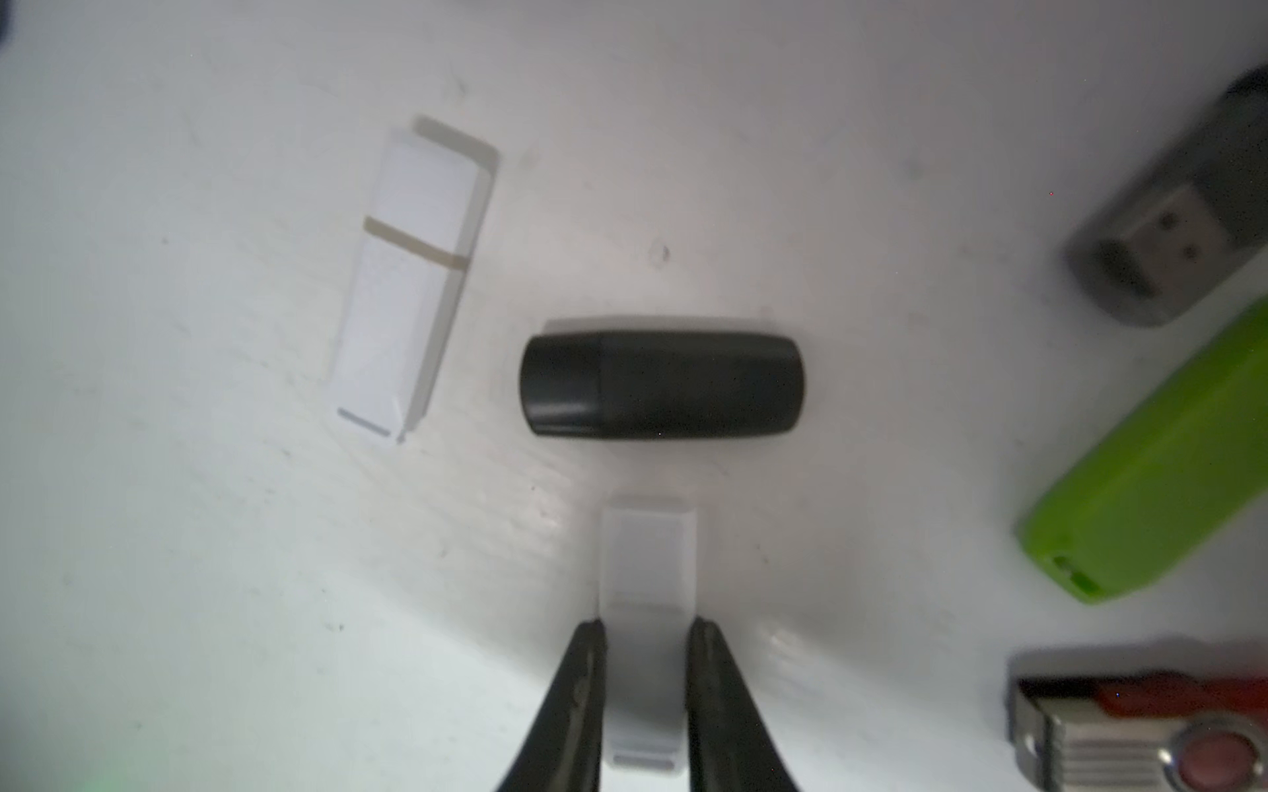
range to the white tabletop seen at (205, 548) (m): 0.10
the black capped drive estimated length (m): 0.05
